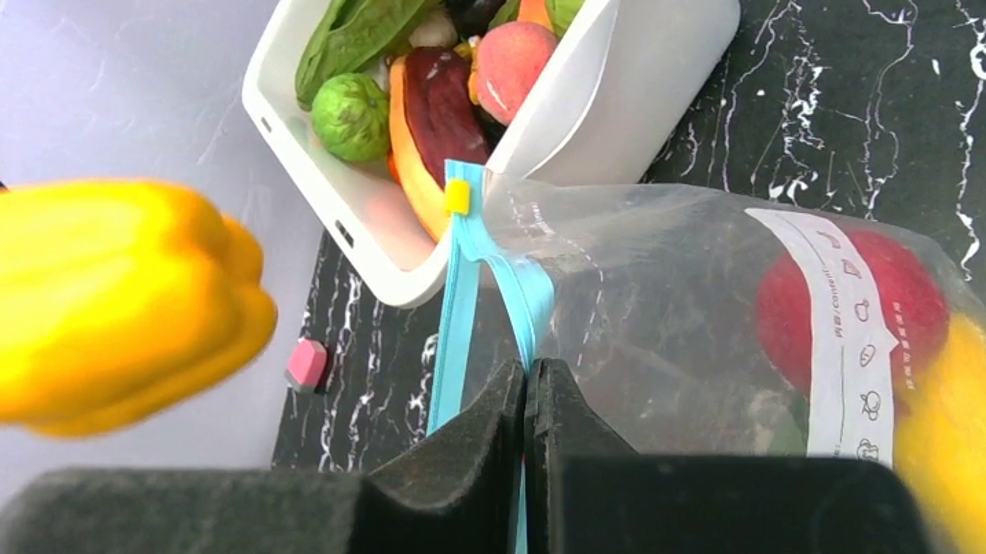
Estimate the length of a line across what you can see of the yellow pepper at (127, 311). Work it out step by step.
Physical size: about 7.4 cm
Edge pixels: (127, 182), (127, 424)
Apparent size = 424 - 182 = 242 px
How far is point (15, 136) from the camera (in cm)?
54.0
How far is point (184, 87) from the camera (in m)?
0.636
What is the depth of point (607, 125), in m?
0.370
